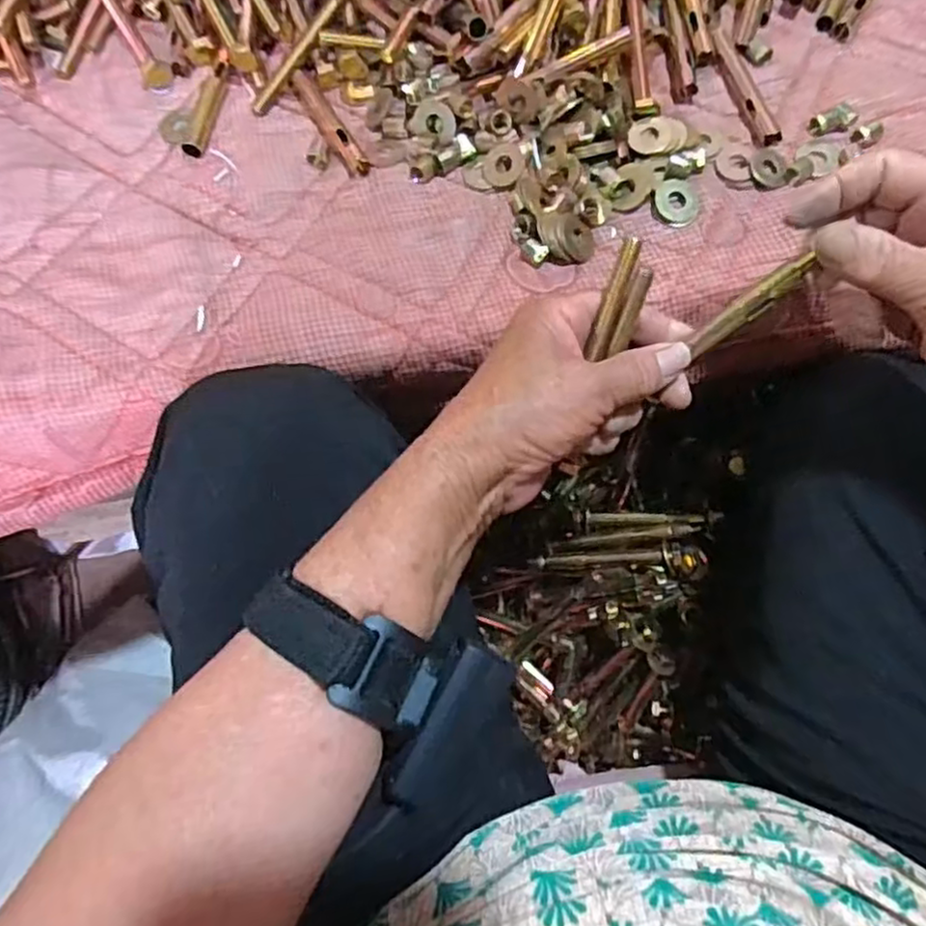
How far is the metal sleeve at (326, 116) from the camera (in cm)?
41.4
